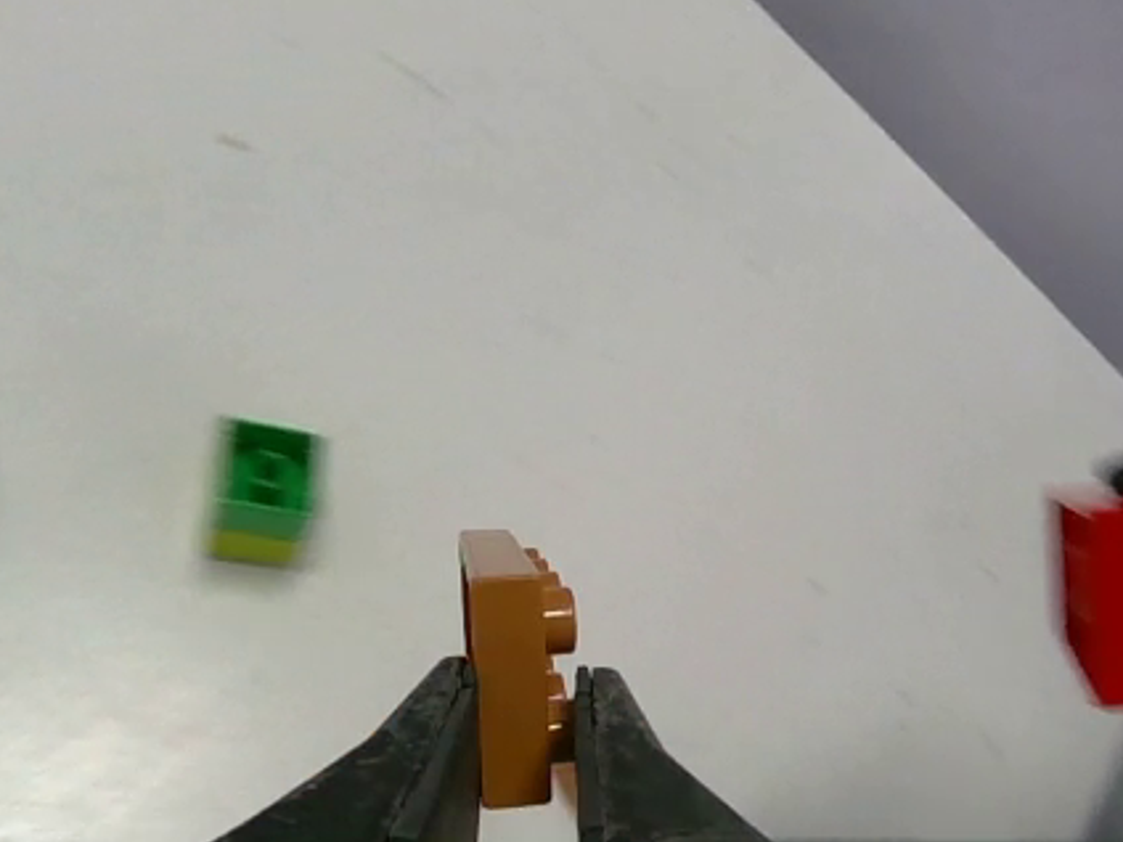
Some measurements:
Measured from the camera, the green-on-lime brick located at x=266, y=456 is 34.0 cm away.
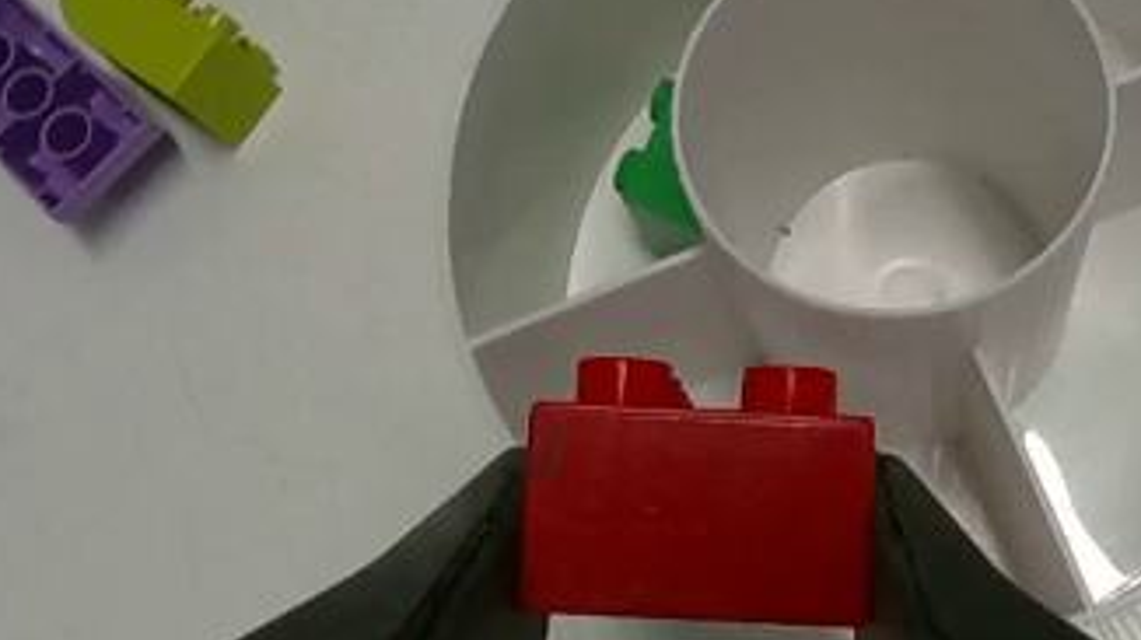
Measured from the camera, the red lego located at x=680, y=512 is 12.6 cm away.
